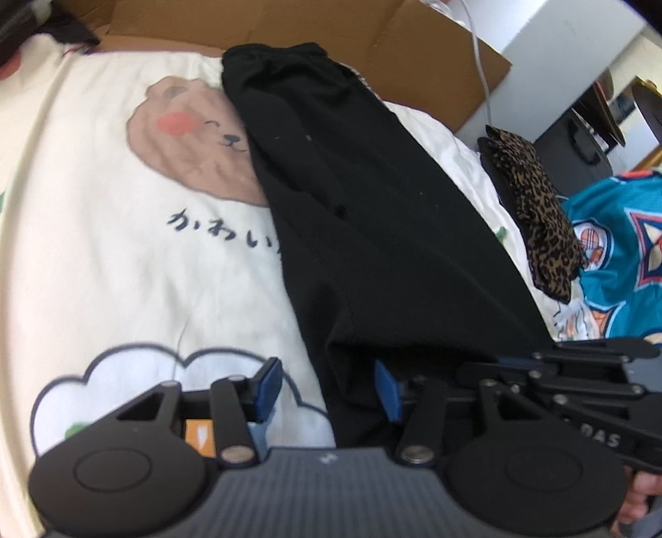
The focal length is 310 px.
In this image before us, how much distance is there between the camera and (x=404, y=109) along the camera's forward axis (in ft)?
1.474

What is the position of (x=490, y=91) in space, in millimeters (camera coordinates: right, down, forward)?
(309, -381, 428)

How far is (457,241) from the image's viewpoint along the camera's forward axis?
0.304m

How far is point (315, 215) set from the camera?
20.2cm

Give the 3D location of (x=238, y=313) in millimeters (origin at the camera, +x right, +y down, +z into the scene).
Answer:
(-54, 13, 182)

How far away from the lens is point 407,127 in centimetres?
42.8

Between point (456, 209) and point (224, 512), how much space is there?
14.10 inches

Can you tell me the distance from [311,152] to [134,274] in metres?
0.162

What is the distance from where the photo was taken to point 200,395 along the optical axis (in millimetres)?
94

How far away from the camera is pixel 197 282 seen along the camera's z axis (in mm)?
178

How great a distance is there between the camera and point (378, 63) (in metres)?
0.421

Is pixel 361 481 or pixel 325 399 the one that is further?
pixel 325 399

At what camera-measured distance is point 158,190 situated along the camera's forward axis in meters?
0.192

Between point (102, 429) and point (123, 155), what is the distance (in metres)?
0.226

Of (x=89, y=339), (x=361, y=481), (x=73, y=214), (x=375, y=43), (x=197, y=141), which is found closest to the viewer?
(x=361, y=481)

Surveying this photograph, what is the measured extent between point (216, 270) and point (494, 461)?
0.593ft

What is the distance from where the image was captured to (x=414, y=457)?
0.057 meters

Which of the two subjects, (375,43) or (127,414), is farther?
(375,43)

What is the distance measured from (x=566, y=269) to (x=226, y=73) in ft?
1.842

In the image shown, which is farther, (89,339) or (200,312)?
(200,312)

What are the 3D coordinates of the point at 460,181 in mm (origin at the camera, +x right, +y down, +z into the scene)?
(202, -168, 411)

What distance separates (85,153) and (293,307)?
0.216 meters

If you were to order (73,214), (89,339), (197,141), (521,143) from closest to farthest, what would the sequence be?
(89,339) → (73,214) → (197,141) → (521,143)
